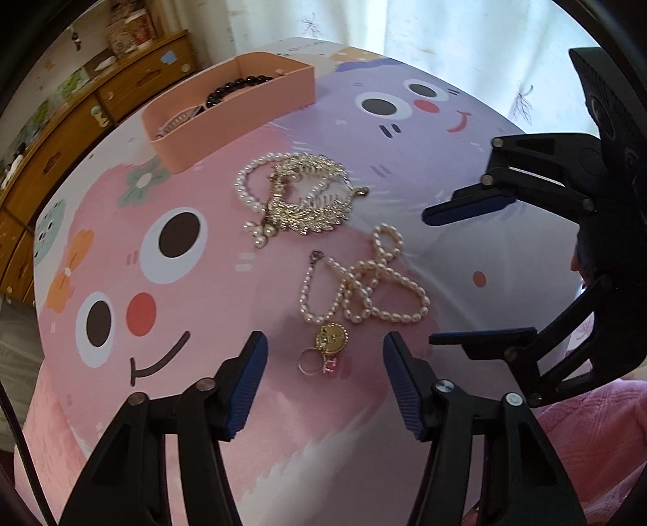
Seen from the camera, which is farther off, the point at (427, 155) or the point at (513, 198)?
point at (427, 155)

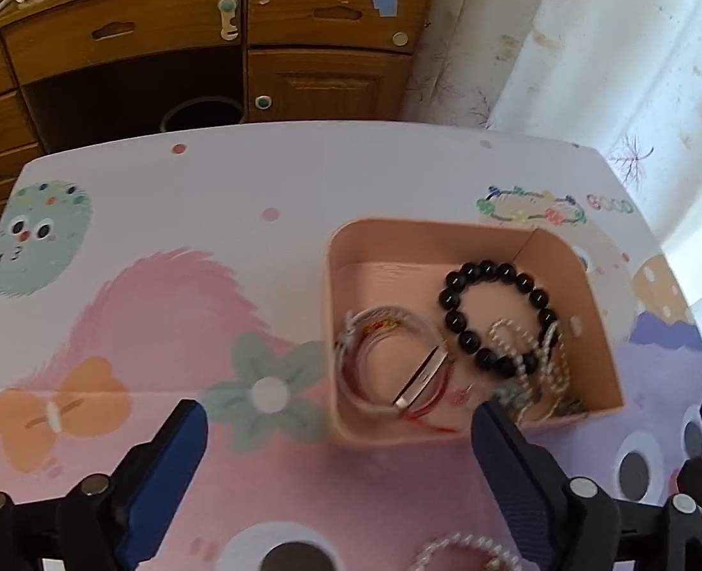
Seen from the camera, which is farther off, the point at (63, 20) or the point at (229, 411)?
point at (63, 20)

